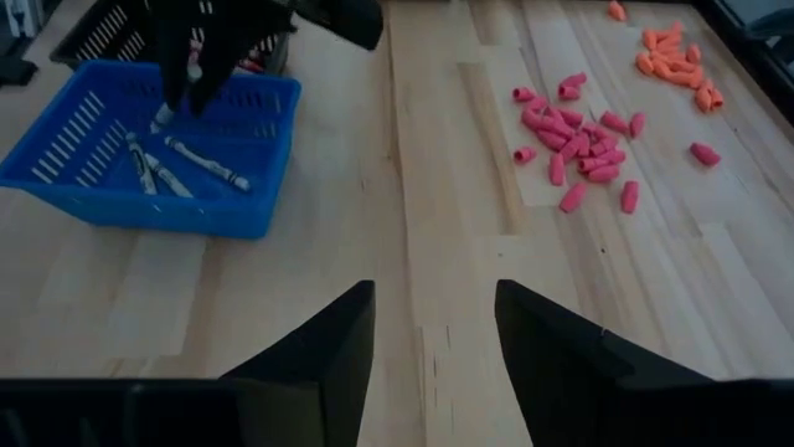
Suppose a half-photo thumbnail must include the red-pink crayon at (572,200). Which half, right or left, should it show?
Right

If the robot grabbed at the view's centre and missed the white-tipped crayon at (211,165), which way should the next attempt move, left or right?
Left

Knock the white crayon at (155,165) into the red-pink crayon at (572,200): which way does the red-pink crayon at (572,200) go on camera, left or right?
Right

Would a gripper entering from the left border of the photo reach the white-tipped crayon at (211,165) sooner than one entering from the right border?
Yes

